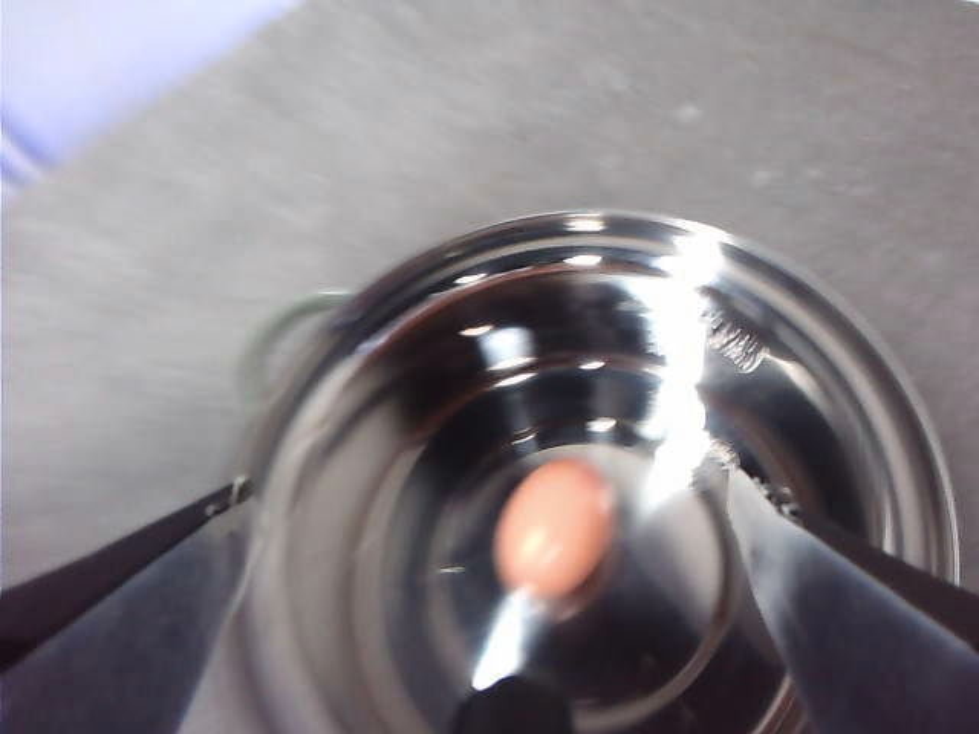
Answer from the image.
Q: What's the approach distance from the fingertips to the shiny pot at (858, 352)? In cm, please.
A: Approx. 9.8 centimetres
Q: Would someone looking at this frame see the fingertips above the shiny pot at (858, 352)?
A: No
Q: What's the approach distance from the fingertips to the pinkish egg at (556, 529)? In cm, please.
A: Approx. 11.3 centimetres
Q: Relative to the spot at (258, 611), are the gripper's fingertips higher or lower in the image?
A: Higher
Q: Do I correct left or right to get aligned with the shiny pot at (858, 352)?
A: Right
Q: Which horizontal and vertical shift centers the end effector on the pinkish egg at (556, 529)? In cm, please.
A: Right by 2.2 centimetres, down by 8.5 centimetres
